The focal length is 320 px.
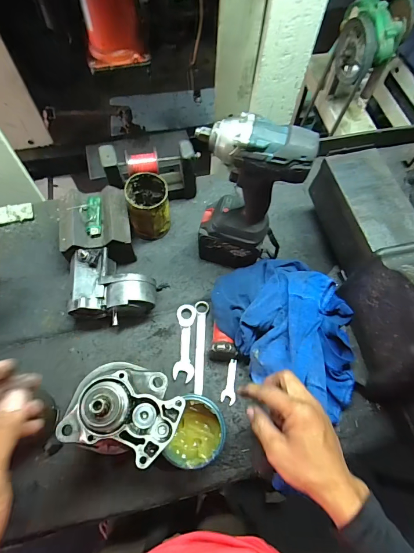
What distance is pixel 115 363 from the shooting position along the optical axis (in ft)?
1.41

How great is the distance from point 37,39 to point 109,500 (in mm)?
2318

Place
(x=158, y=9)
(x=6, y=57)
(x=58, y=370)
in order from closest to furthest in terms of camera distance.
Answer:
(x=58, y=370), (x=6, y=57), (x=158, y=9)

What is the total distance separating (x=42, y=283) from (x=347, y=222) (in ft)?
1.82

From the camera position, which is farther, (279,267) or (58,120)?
(58,120)

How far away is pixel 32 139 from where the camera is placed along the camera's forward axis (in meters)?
1.02

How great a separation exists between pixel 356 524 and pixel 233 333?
281 millimetres

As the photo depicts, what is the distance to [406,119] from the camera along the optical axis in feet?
3.53

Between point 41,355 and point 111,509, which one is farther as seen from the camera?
point 41,355

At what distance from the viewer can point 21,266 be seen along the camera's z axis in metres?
0.62

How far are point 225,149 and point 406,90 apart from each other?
3.322ft

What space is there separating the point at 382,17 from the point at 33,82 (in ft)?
6.58

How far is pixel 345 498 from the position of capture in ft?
1.04

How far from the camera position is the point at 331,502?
1.051 feet

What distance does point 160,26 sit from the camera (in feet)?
7.06

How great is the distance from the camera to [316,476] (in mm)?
324

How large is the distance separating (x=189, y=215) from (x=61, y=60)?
5.889 feet

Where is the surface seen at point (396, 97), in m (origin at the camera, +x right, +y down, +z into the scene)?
(0.645, -0.610, 1.106)

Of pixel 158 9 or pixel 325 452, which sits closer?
pixel 325 452

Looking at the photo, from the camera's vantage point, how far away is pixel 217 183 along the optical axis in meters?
0.71

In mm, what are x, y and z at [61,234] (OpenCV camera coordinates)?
(-251, -73, 561)

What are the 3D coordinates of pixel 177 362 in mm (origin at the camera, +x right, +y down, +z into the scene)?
(-50, 148, 558)

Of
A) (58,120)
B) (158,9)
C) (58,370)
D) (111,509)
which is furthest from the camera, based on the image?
(158,9)
